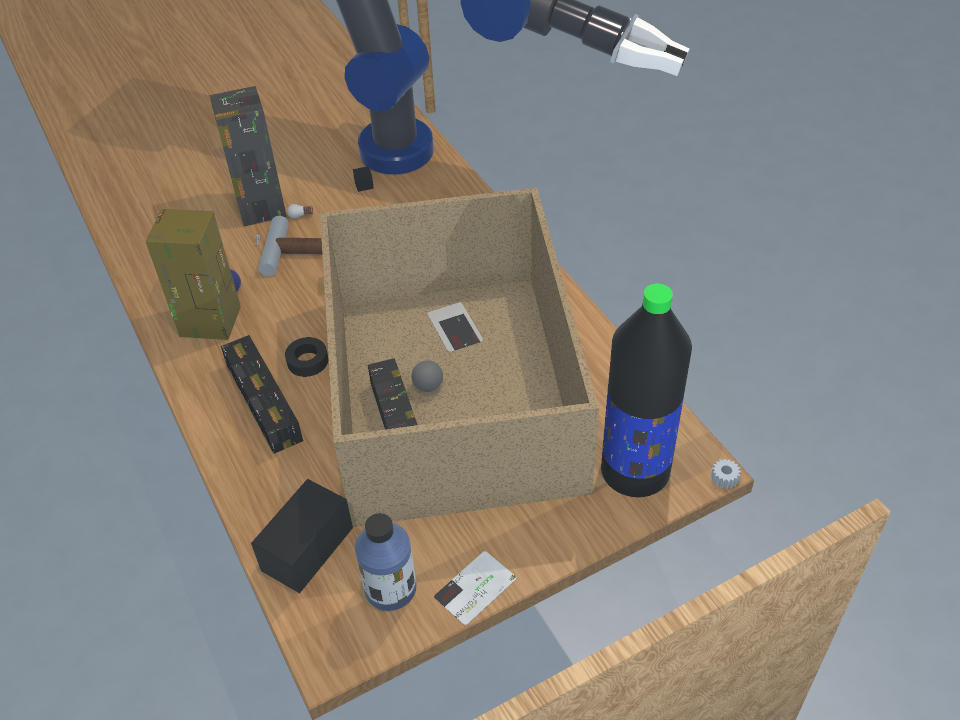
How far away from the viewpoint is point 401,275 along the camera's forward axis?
1525mm

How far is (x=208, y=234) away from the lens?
140.6 centimetres

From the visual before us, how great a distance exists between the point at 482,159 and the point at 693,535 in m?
1.277

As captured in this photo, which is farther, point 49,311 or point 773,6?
point 773,6

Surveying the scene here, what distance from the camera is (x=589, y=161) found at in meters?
2.841

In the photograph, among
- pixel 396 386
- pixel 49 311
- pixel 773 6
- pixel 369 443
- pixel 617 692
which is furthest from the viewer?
pixel 773 6

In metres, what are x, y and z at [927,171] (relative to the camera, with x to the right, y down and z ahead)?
(1.179, -0.497, 2.765)

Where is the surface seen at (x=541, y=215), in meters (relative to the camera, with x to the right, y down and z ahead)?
(0.083, -0.194, 1.412)

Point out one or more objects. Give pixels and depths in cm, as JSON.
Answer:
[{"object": "block", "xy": [363, 178], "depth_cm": 171.2}, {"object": "gear", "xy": [725, 473], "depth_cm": 132.5}]

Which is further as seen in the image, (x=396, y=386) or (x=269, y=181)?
(x=269, y=181)

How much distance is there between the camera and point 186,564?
2035 millimetres

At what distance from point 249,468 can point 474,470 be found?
314mm

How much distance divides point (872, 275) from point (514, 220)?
1.362 m

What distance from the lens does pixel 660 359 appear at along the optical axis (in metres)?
1.128

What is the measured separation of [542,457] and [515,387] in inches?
8.14

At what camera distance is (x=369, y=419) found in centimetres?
140.0

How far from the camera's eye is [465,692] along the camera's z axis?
6.044 feet

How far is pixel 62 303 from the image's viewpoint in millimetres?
2537
